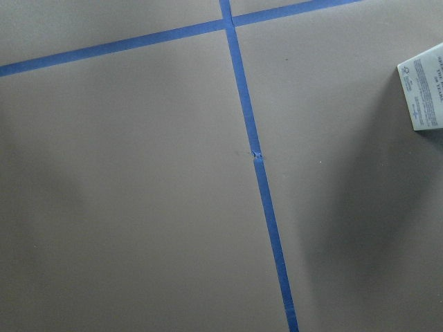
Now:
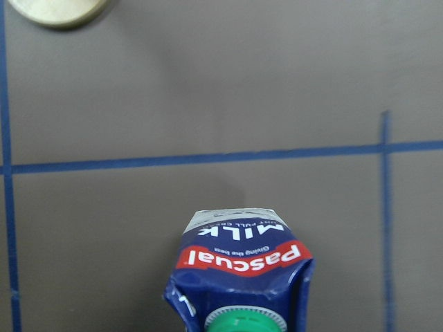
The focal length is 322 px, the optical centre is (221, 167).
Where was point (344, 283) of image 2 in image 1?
out of view
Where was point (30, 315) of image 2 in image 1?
[273, 178]
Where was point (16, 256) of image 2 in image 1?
[249, 117]
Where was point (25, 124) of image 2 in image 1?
out of view
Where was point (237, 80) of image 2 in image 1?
out of view
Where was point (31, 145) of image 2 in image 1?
out of view
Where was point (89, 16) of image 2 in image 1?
out of view
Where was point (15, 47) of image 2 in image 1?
out of view
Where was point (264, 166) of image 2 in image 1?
out of view
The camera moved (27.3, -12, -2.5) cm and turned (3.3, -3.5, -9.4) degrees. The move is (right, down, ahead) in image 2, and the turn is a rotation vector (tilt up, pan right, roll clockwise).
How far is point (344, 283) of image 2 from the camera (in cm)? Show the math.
In image 1: out of view, so can't triangulate
Depth ≈ 33.5 cm
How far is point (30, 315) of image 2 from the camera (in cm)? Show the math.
In image 1: (273, 178)
Lens distortion: small
With the camera's turn undone = (273, 178) rotated by (-3.3, 3.5, 9.4) degrees = (290, 207)
Parallax in x = 290 - 30 = 260 px
Pixels from centre = 290 - 221 = 69 px
Depth = (focal length · move right - pixels from centre · move ahead) / parallax = (322 · 27.3 - 69 · (-2.5)) / 260 = (8790.6 - (-172.5)) / 260 = 8963.1 / 260 = 34.5 cm
